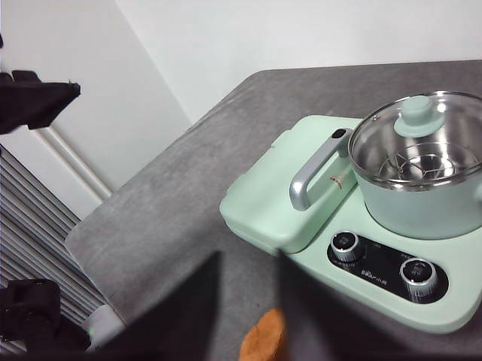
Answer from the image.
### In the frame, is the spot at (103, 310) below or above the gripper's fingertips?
In the frame, the spot at (103, 310) is below the gripper's fingertips.

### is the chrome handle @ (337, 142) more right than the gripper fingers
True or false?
True

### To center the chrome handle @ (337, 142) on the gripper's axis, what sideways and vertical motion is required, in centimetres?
Go 12.1 cm to the right and 4.7 cm down.

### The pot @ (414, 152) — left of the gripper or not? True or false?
False

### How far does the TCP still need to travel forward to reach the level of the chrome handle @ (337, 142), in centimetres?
34.0 cm from the fingertips.

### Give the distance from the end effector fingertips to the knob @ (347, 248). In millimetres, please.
Looks like 297 mm.

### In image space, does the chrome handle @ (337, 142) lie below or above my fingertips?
The chrome handle @ (337, 142) appears above the fingertips in the picture.

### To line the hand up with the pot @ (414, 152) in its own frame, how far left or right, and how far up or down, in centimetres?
The alignment correction needed for the pot @ (414, 152) in the gripper's own frame is 19.0 cm to the right and 3.9 cm down.

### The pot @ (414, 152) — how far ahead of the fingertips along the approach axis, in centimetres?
It's 26.8 cm.

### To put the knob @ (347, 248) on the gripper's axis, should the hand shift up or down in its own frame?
In the gripper's frame, the vertical direction toward the knob @ (347, 248) is down.

